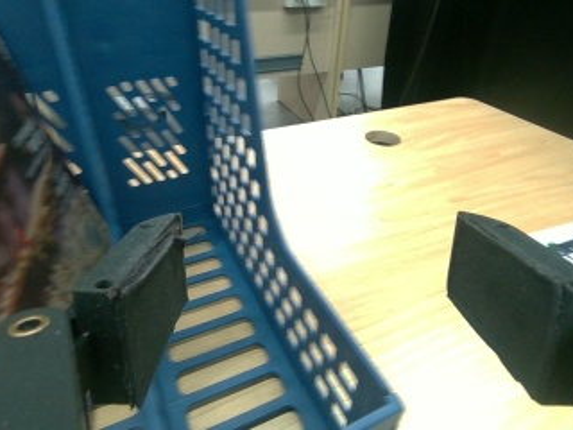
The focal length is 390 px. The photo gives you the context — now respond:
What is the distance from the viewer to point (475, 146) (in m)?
0.527

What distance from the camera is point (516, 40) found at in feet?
4.548

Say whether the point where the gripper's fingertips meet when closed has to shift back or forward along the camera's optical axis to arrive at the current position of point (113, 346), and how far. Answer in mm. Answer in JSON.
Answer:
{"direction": "back", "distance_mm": 47}

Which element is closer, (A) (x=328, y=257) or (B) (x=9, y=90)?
(B) (x=9, y=90)

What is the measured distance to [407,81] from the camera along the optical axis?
5.046 feet

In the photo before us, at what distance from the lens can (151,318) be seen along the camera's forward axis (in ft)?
0.252

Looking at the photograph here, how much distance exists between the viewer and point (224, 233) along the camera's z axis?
33.3 cm

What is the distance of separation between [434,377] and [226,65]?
0.766 feet

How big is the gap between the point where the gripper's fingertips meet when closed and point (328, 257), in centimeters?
23.1

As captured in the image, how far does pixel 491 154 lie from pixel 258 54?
1.236 meters

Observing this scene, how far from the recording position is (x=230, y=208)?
11.96 inches

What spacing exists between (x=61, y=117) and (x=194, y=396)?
20.7cm

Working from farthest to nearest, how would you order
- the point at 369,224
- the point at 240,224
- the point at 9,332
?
the point at 369,224 > the point at 240,224 > the point at 9,332

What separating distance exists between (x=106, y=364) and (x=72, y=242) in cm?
21.4

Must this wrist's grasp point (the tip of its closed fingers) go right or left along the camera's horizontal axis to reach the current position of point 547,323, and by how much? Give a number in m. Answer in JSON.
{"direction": "right", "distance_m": 0.039}

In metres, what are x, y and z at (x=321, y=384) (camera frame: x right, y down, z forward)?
(0.019, 0.095, 0.217)

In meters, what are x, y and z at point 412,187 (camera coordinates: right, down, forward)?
(0.141, -0.031, 0.438)

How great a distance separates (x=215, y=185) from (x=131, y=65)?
10.9 cm

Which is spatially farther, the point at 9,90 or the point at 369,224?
the point at 369,224

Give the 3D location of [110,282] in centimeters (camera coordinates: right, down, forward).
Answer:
(-3.1, 1.2, 6.8)

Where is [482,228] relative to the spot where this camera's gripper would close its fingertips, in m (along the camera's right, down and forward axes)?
(0.038, -0.004, -0.025)

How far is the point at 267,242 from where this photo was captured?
23.5 cm

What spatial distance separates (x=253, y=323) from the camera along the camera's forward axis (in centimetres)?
27.1

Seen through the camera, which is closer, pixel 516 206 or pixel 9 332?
pixel 9 332

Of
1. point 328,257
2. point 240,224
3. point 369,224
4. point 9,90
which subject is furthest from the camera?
point 369,224

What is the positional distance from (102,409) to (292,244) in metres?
0.192

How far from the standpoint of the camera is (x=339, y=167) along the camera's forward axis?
46.8cm
